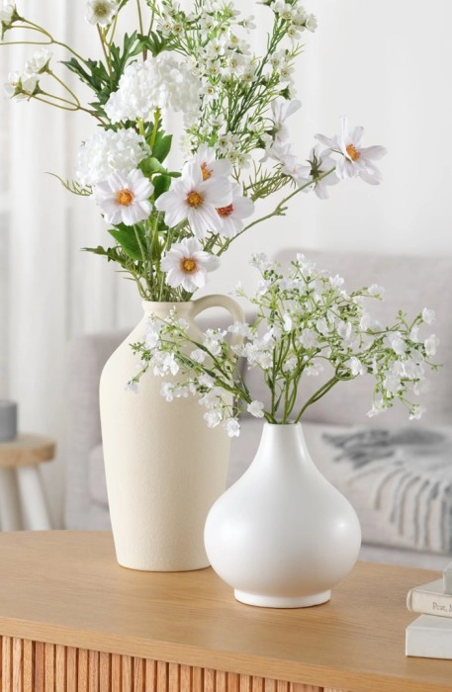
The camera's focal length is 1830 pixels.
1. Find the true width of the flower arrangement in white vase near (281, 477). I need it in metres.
0.3 metres
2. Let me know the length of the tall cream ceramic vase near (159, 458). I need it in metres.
0.3 metres
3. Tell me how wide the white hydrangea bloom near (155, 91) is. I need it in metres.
0.1 metres
